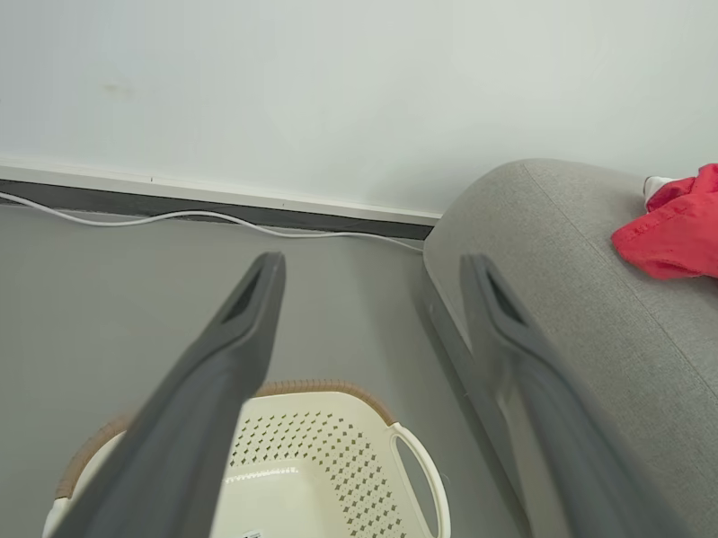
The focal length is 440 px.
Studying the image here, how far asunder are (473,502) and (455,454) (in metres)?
0.06

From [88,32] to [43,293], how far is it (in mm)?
281

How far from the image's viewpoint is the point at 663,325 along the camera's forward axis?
0.40 meters

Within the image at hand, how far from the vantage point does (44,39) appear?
0.41 metres

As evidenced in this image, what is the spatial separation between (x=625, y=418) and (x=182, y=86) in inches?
22.24

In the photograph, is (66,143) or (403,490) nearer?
(403,490)

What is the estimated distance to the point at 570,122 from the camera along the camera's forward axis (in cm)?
72.7

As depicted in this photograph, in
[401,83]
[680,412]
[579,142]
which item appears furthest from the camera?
[579,142]

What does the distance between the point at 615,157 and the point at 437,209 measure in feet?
1.23

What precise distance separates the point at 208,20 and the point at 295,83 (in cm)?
12.1

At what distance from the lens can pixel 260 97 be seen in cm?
52.7

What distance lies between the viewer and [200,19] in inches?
17.17

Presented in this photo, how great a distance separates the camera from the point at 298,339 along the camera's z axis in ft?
1.91

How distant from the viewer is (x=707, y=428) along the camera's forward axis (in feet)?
1.18

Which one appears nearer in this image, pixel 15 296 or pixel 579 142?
pixel 15 296

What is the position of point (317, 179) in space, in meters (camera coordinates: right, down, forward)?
(-0.065, -0.138, 0.663)

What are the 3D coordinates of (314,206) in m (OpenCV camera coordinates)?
(-0.072, -0.101, 0.695)

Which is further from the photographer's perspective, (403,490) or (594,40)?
(594,40)

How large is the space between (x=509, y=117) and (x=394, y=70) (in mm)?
227

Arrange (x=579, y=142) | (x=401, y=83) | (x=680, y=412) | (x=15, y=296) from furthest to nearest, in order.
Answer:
1. (x=579, y=142)
2. (x=401, y=83)
3. (x=15, y=296)
4. (x=680, y=412)

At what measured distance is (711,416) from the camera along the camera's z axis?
0.36 meters

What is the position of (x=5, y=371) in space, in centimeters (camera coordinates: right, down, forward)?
(-34.0, 9.9, 41.5)

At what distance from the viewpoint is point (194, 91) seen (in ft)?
1.63
